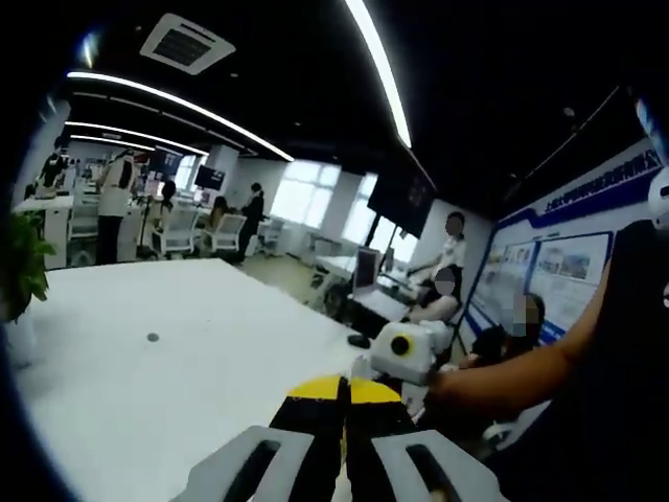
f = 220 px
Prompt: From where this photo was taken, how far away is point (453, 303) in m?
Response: 1.63

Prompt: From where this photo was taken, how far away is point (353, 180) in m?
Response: 4.79

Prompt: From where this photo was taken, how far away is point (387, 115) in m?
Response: 2.52

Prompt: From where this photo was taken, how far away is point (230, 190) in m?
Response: 5.58

